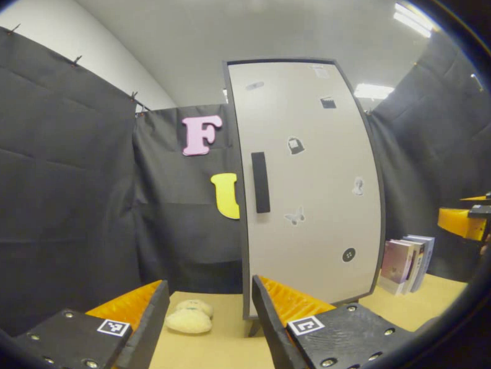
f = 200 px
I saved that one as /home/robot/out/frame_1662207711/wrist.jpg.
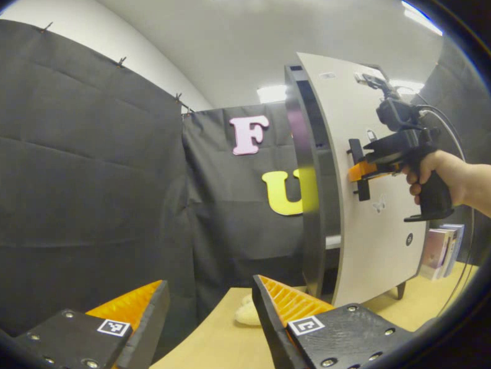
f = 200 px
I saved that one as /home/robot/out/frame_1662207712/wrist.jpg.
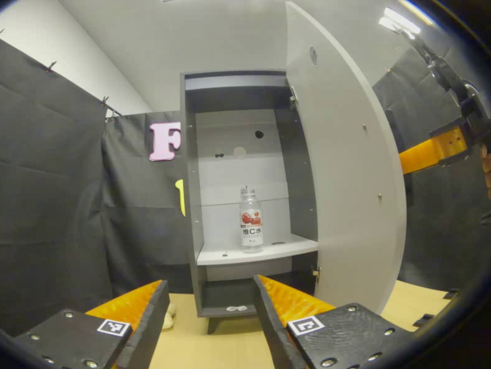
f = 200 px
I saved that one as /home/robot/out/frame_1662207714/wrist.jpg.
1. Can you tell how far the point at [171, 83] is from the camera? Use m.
Roughly 2.782 m.
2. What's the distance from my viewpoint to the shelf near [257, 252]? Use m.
Roughly 0.561 m.
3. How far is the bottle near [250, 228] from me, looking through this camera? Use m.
Roughly 0.574 m.
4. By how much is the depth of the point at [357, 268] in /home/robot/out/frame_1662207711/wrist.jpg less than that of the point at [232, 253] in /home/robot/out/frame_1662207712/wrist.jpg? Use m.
0.740 m.
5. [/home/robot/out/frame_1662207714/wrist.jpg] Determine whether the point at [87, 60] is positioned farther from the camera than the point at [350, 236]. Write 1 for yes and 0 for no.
1
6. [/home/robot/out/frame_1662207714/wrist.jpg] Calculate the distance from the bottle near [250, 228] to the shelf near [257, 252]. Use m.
Roughly 0.088 m.
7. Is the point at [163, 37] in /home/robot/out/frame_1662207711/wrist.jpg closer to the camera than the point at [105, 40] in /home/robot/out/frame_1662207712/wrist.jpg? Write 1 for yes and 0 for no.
0
